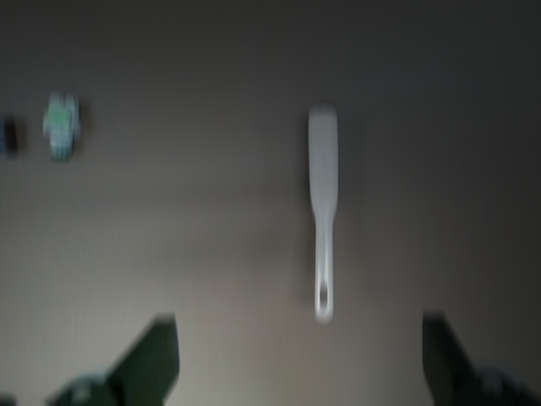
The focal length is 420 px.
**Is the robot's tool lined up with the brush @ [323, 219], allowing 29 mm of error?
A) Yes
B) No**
B

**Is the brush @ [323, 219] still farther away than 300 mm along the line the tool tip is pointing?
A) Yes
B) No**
A

